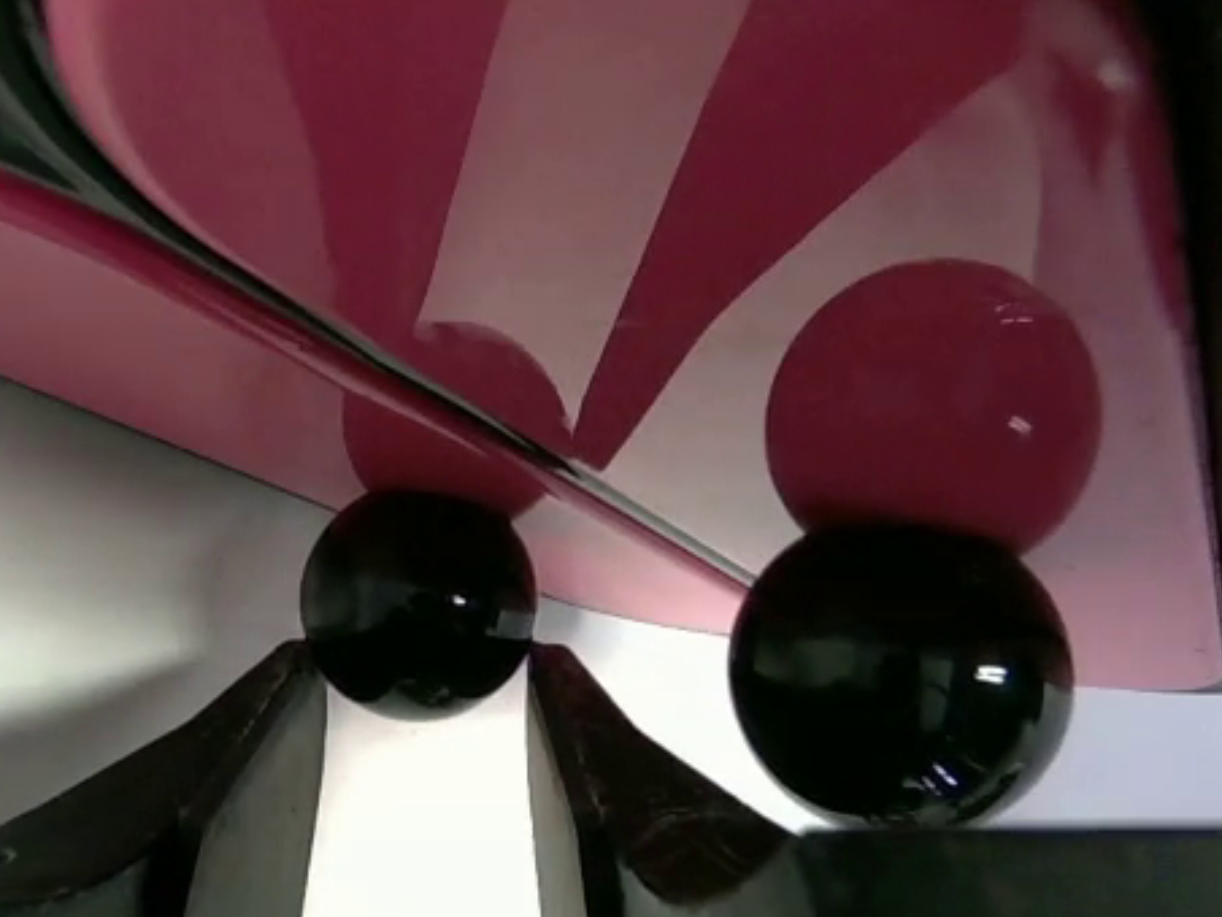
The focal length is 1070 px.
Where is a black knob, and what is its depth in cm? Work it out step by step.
Location: (898, 658)
Endpoints: (731, 676), (1071, 676)
Span in the image = 1071 - 731 = 340 px
True span ≈ 2.9 cm
Distance = focal length * true span / span in the image = 1070 * 2.9 / 340 = 9.1 cm
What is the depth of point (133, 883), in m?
0.07
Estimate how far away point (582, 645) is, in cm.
23.8
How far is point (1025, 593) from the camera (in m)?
0.09
